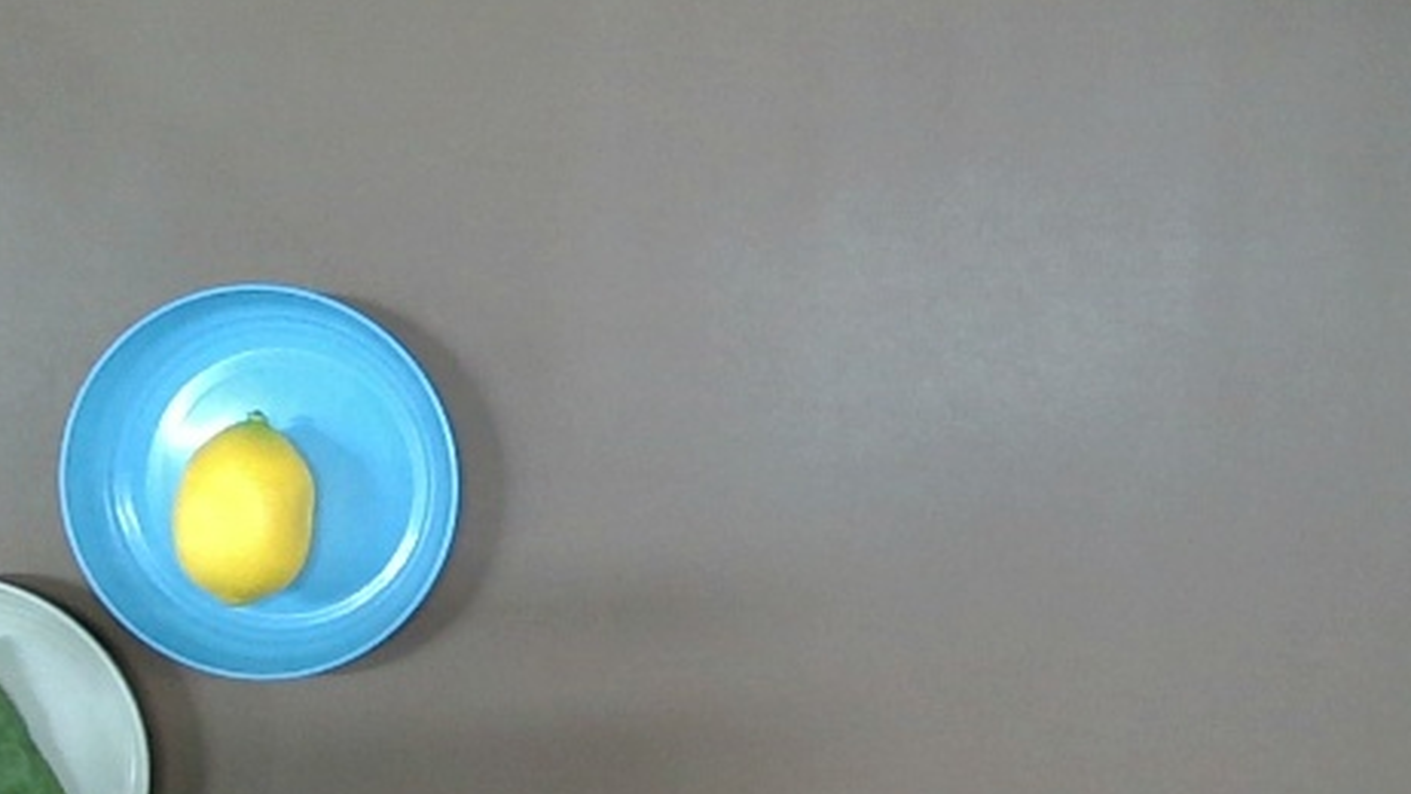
Query: Is the blue plate's width under 9.3cm? Format: JSON
Result: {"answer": false}
Query: Estimate how far from the lens the blue plate is. Give it in cm. Format: JSON
Result: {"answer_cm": 60.0}
Query: What's the camera's distance to the lemon (cm)? Format: JSON
Result: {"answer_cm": 54.8}
Query: The lemon length (cm)? Format: JSON
Result: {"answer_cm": 8.6}
